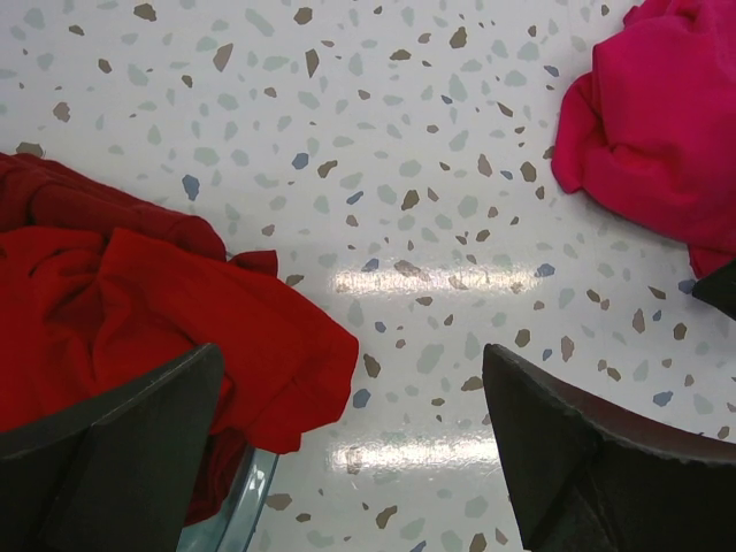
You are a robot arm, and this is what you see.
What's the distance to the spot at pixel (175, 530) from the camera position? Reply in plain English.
The z-distance from the camera to the spot at pixel (175, 530) is 11.2cm.

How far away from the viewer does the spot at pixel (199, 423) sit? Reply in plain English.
The camera sees the spot at pixel (199, 423) at a depth of 12.8cm.

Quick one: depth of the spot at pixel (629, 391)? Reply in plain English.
From the viewpoint of this photo, the spot at pixel (629, 391) is 37.2cm away.

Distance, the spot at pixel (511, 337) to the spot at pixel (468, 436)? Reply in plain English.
A straight line from the spot at pixel (511, 337) to the spot at pixel (468, 436) would be 8.6cm long.

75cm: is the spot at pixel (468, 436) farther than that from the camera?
No

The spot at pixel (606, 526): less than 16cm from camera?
Yes

